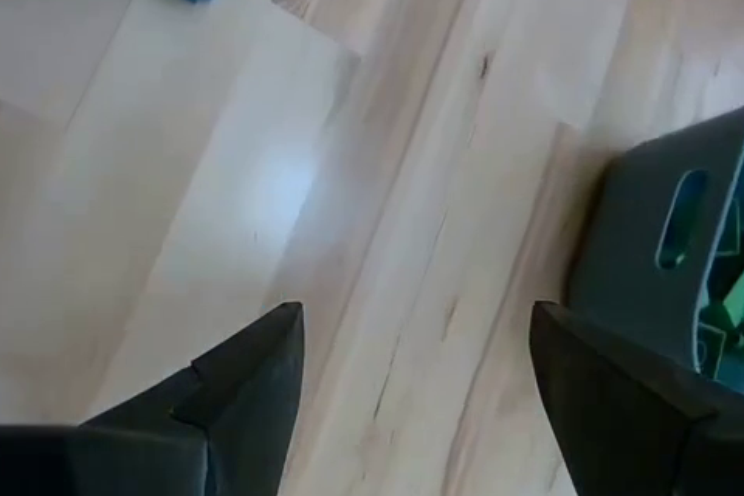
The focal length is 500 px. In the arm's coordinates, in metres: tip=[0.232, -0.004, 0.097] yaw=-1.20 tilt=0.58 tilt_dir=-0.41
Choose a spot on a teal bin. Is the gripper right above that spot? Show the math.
Teal bin: at (634, 282)
Spot straight below the gripper: (290, 294)
Error right in the picture ~ 0.148 m
Error up in the picture ~ 0.003 m
Picture right, in the arm's axes = (cos(yaw), sin(yaw)) = (cos(-1.20), sin(-1.20)) = (0.362, -0.932)
Picture up, in the arm's axes = (-sin(yaw), cos(yaw)) = (0.932, 0.362)
Move = error right * picture right + error up * picture up = 0.148 * (0.362, -0.932) + 0.003 * (0.932, 0.362) = (0.056, -0.137) m
Goal = tip + move = (0.232, -0.004) + (0.056, -0.137) = (0.288, -0.141) m
Distance to move = sqrt(0.056**2 + (-0.137)**2) = 0.148 m
Lined up (within 0.02 m)? 0.148 >= 0.02, so no
